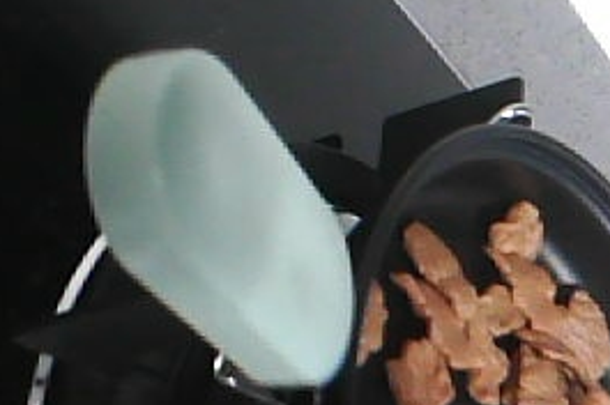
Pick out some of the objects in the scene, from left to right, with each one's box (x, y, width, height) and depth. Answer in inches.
brown meat piece: [357, 281, 30, 85]; 9.7 in
brown meat piece: [403, 221, 76, 99]; 10.4 in
brown meat piece: [476, 283, 51, 55]; 11.1 in
brown meat piece: [488, 200, 55, 60]; 11.6 in
brown meat piece: [488, 251, 76, 78]; 11.6 in

